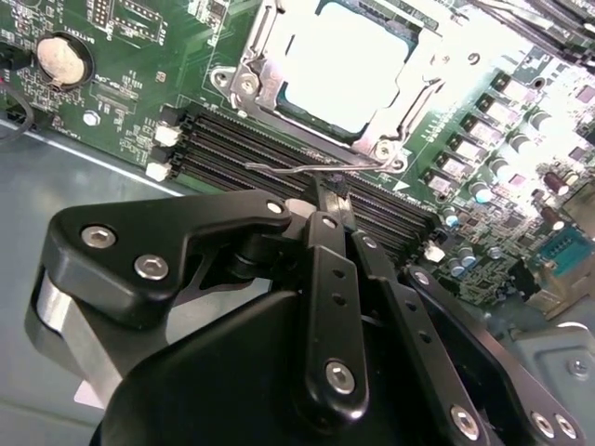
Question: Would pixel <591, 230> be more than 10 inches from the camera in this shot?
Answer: no

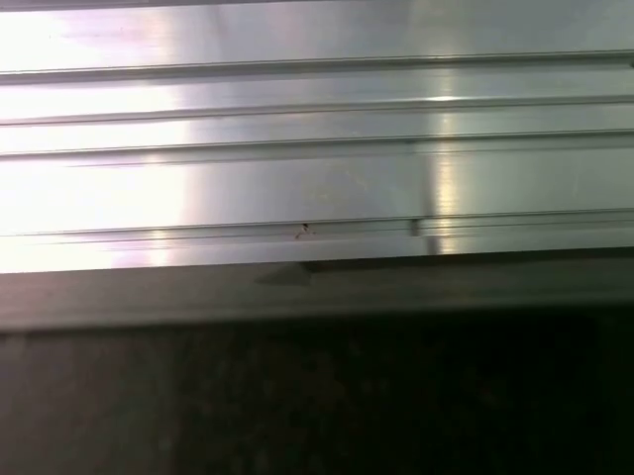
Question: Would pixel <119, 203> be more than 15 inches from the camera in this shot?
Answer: no

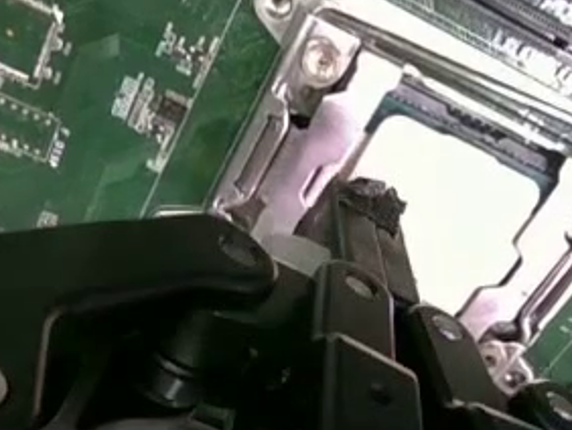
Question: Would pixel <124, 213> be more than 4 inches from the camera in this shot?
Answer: yes

